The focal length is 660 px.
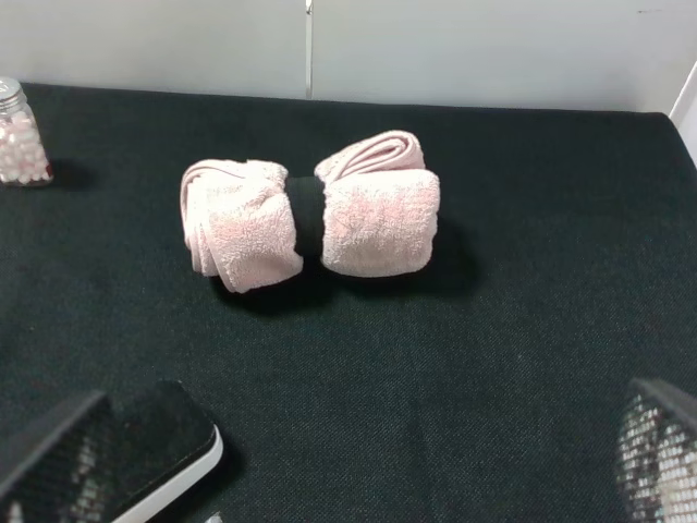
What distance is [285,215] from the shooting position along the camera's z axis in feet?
1.472

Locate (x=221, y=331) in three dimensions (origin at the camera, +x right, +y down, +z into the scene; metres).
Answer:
(-0.089, 0.048, 0.460)

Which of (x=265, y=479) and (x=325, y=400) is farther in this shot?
(x=325, y=400)

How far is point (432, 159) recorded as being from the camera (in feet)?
1.999

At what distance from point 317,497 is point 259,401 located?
0.239ft

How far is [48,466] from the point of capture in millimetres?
97

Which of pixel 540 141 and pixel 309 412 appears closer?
pixel 309 412

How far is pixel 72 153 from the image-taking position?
22.85 inches

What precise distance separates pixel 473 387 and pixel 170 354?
0.203m

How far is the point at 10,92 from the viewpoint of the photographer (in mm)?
498

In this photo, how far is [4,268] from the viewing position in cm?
48.7

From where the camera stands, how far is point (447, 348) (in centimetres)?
46.3

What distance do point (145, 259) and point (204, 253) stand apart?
0.081 metres

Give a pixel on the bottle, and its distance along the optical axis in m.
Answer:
(19, 135), 0.519 m

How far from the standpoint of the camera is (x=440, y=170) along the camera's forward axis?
59.9 cm

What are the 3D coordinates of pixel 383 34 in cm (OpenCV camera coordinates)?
(3.2, -21.6, 63.1)

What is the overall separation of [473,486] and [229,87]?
455 mm

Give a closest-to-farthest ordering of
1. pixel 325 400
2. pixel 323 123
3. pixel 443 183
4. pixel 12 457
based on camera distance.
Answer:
pixel 12 457, pixel 325 400, pixel 443 183, pixel 323 123
